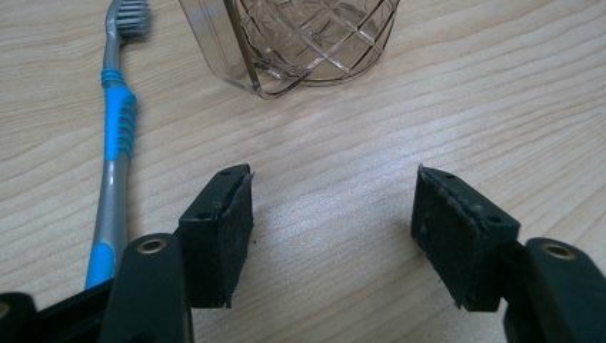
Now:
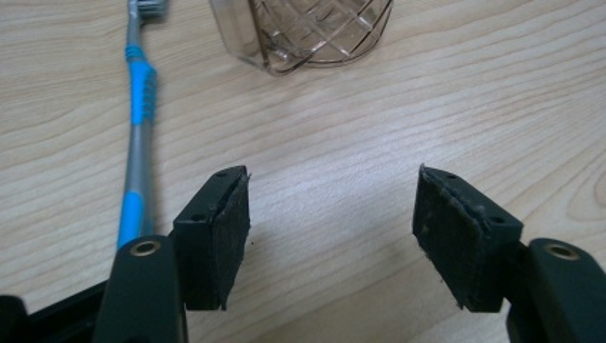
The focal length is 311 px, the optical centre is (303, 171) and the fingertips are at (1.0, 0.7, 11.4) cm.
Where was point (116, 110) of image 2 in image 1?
[91, 142]
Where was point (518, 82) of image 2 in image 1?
[537, 95]
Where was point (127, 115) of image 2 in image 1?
[103, 147]
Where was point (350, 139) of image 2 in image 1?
[354, 167]
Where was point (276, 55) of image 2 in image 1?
[269, 73]
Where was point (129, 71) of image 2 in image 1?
[104, 98]
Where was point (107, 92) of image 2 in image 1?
[82, 121]
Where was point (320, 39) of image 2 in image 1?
[317, 55]
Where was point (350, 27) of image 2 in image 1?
[350, 42]
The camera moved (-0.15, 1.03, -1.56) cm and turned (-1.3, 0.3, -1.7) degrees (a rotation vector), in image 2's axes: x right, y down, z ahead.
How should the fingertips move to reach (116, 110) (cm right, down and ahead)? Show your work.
In image 1: (91, 142)
Lens distortion: small
Corrected for the turn = (91, 142) rotated by (1.3, -0.3, 1.7) degrees = (89, 128)
Shift in x = 89 - 116 = -27 px
Pixels from centre = 89 - 303 = -214 px
Depth = (focal length * move right - pixels from centre * move ahead) / shift = (311 * (-0.15) - (-214) * (-1.56)) / (-27) = (-46.65 - 333.84) / (-27) = -380.49 / (-27) = 14.1 cm
Right of the camera = (x - centre x) * depth / focal length = (116 - 303) * 14.1 / 311 = -8.5 cm
Down from the camera = (y - centre y) * depth / focal length = (110 - 171) * 14.1 / 311 = -2.8 cm
Offset = (right, down, depth) - fingertips = (-8.5, -2.8, 14.1) - (1.0, 0.7, 11.4) = (-9.5, -3.5, 2.7) cm
Between the fingers? no
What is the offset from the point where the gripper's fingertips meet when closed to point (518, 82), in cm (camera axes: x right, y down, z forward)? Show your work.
In image 1: (537, 95)
Lens distortion: small
Corrected for the turn = (537, 95) rotated by (1.3, -0.3, 1.7) degrees = (538, 95)
Shift in x = 538 - 518 = 20 px
Pixels from centre = 538 - 303 = 235 px
Depth = (focal length * move right - pixels from centre * move ahead) / shift = (311 * (-0.15) - 235 * (-1.56)) / 20 = (-46.65 - (-366.6)) / 20 = 319.95 / 20 = 16.0 cm
Right of the camera: about 11.2 cm
Down from the camera: about -4.7 cm
Offset = (right, down, depth) - fingertips = (11.2, -4.7, 16.0) - (1.0, 0.7, 11.4) = (10.2, -5.4, 4.6) cm
Between the fingers? no
